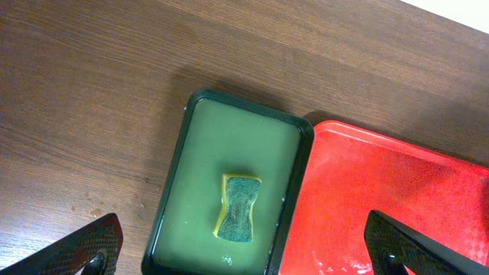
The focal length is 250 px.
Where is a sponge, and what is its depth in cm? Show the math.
Position in the image: (241, 186)
Endpoints: (232, 241), (242, 174)
Apparent size = √((242 − 232)² + (241 − 174)²) = 68 px
Real size ≈ 9.4 cm
Distance from the camera = focal length × real size / apparent size = 250 × 9.4 / 68 = 34.6 cm
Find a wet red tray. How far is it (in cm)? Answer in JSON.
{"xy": [372, 172], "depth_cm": 42.2}
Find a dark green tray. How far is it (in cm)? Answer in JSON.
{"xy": [306, 143], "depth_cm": 37.7}
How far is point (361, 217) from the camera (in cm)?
41.5
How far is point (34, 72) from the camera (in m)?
0.348
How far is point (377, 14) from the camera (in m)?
0.444
